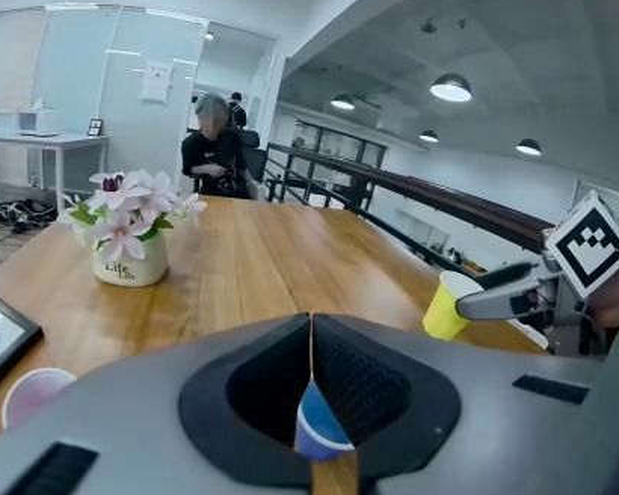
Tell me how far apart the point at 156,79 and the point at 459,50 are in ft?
13.880

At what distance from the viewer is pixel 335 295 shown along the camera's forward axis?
0.452 metres

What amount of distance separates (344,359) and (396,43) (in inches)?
167.39

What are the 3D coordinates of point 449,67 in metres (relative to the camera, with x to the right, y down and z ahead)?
(2.378, -2.892, 2.684)

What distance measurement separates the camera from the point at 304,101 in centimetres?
471.3

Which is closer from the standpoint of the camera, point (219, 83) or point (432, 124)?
point (219, 83)

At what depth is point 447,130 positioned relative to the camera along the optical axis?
4257 millimetres

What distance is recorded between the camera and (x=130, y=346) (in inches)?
9.27

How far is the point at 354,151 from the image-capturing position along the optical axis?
5.318m

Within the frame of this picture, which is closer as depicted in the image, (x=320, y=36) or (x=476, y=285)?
(x=476, y=285)

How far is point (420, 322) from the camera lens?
42.0cm

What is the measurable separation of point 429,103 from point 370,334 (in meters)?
5.586

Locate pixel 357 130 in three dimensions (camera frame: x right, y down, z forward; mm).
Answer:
(1195, -2854, 5044)

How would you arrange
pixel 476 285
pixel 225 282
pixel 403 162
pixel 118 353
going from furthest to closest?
pixel 403 162
pixel 225 282
pixel 476 285
pixel 118 353

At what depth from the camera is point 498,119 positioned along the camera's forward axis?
10.871 ft

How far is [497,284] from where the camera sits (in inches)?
10.65

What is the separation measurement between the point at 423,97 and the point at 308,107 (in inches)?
105.02

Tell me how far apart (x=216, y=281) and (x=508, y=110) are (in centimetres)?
549.2

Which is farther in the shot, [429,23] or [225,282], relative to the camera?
[429,23]

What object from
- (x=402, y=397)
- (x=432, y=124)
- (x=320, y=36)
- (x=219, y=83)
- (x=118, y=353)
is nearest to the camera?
(x=402, y=397)

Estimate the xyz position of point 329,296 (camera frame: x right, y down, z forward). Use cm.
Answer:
(3.9, 9.5, 44.2)

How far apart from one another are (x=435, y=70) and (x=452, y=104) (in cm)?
110.1

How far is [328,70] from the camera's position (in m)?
4.073
